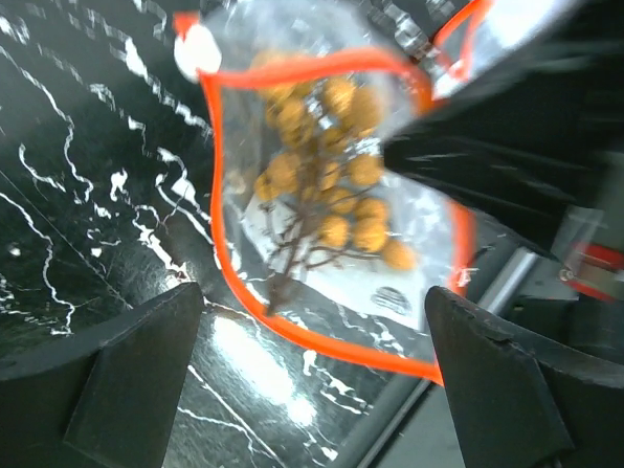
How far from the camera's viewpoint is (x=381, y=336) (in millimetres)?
382

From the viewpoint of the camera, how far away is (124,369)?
3.60 inches

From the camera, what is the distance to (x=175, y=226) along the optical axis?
323 millimetres

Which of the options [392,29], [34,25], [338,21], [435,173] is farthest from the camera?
[392,29]

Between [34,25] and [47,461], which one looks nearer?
[47,461]

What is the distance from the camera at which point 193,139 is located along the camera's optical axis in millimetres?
337

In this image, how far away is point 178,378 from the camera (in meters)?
0.126

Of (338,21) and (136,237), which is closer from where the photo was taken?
(136,237)

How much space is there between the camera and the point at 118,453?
0.294 ft

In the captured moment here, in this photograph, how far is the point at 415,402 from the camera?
1.282ft

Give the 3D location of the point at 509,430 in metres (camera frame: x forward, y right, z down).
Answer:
(0.083, 0.041, 0.041)

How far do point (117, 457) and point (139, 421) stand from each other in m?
0.011

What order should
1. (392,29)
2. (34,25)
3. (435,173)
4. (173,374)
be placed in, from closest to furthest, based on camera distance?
1. (173,374)
2. (435,173)
3. (34,25)
4. (392,29)

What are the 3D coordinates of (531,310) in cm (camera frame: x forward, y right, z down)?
(42.4, 23.2, 8.1)

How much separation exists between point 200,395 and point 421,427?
0.215m

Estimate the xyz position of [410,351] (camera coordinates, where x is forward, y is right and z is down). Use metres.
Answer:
(0.392, 0.096, 0.114)

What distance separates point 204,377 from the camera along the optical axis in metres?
0.317

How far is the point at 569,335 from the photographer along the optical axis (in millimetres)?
370

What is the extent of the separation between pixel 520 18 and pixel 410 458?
536mm

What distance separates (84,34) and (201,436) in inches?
12.64

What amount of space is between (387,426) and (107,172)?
0.327 metres

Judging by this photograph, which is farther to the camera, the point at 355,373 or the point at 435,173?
the point at 355,373

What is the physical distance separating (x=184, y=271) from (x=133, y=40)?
18.9 cm
